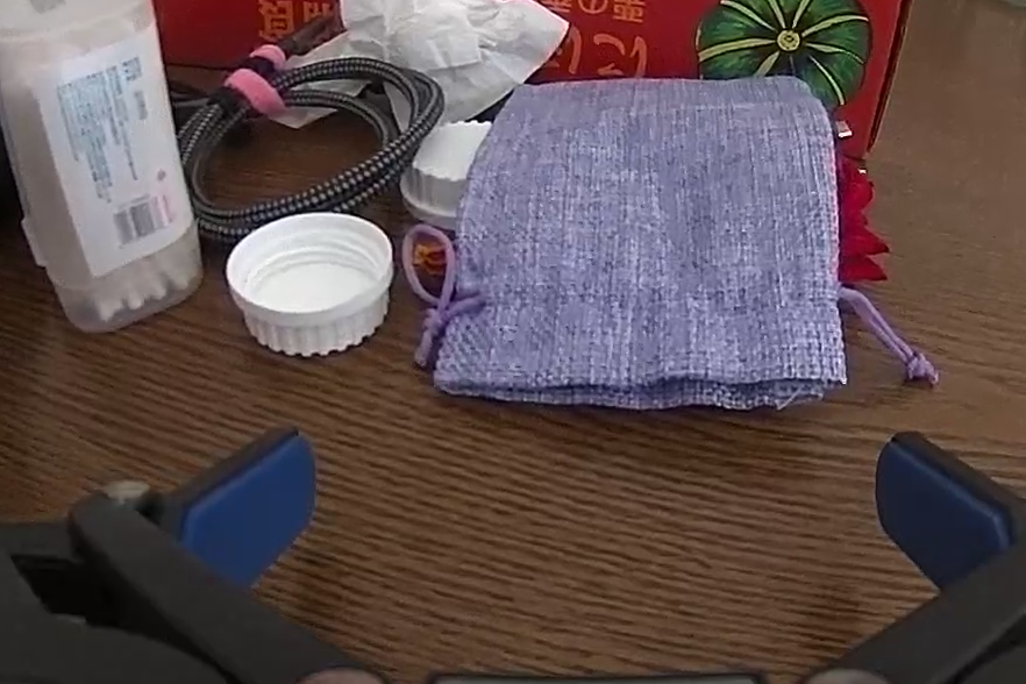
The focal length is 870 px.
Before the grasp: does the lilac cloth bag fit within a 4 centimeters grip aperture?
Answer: No.
